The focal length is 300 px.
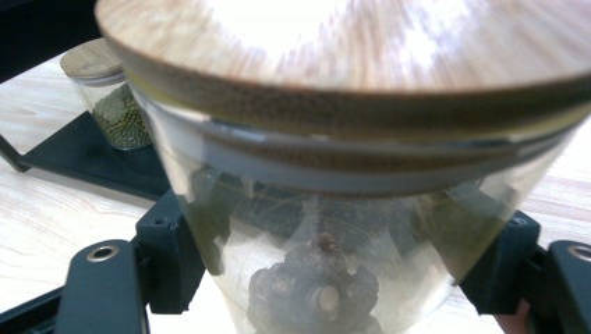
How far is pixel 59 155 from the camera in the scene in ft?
0.98

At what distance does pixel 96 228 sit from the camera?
0.806 feet

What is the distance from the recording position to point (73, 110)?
0.38m

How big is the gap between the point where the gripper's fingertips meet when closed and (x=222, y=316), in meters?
0.13

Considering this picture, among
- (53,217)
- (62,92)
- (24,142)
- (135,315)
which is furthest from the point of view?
(62,92)

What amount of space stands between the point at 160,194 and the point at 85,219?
0.223 ft

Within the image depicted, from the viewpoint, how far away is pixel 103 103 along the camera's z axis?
0.27 metres

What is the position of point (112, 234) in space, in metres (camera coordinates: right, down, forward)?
(-0.146, 0.054, 0.241)

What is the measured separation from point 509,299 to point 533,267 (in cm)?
1.1

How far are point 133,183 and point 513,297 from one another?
0.28 m

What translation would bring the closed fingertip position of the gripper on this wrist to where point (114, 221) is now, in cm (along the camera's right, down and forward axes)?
(-15.8, 3.9, 13.8)

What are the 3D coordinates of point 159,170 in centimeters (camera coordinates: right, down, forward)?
(-12.5, 0.4, 27.9)

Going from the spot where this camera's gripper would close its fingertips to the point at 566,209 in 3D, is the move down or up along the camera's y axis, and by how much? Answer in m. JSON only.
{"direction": "down", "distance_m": 0.027}

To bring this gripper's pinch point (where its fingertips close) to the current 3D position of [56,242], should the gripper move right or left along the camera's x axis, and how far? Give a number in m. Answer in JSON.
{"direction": "left", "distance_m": 0.198}

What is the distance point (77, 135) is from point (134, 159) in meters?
0.09

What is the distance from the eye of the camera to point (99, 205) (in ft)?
0.87

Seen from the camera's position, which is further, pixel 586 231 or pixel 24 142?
pixel 24 142

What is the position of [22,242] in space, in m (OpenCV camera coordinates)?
(-0.217, 0.061, 0.240)

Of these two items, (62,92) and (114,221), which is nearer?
(114,221)

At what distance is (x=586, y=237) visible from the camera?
8.57 inches

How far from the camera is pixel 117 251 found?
0.210ft

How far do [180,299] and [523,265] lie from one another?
0.08m

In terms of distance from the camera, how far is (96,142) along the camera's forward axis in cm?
31.3

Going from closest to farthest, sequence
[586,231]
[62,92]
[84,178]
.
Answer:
1. [586,231]
2. [84,178]
3. [62,92]

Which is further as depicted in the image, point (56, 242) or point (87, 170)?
point (87, 170)

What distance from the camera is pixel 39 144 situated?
0.31 metres

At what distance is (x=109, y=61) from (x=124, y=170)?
0.315 feet
